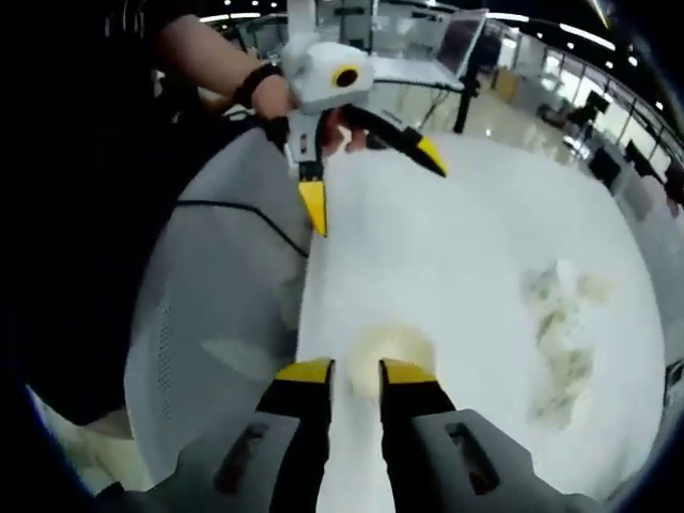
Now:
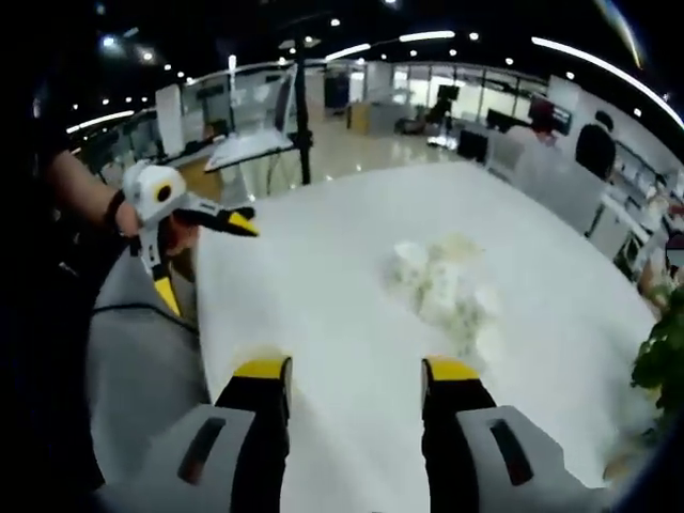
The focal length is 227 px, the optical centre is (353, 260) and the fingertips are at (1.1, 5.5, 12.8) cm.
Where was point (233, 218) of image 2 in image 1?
[423, 143]
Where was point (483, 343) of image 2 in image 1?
[580, 401]
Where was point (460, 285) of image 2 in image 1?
[582, 331]
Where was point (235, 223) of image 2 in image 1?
[424, 151]
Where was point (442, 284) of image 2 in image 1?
[573, 323]
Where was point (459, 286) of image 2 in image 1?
[581, 332]
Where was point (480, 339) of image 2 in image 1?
[580, 397]
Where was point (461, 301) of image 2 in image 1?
[579, 349]
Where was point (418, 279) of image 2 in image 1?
[557, 306]
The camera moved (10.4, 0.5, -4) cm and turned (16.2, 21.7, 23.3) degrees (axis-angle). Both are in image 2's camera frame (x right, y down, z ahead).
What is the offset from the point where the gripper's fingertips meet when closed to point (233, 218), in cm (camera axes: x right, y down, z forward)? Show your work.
Match in image 1: (423, 143)
Lens distortion: too large to triangulate
Depth by eye ≈ 26.7 cm
Right of the camera ≈ -15.9 cm
Down from the camera ≈ -5.5 cm
From the fingertips = (right, down, depth) - fingertips = (-15.9, -5.5, 26.7) - (1.1, 5.5, 12.8) = (-17.0, -11.0, 13.9) cm
Is that point where the fingertips would close? no
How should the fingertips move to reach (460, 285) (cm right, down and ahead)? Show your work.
Match in image 1: (582, 331)
Lens distortion: too large to triangulate
Depth by eye ≈ 30.9 cm
Right of the camera ≈ 15.8 cm
Down from the camera ≈ 3.8 cm
From the fingertips = (right, down, depth) - fingertips = (15.8, 3.8, 30.9) - (1.1, 5.5, 12.8) = (14.7, -1.7, 18.1) cm
Is that point where the fingertips would close? no
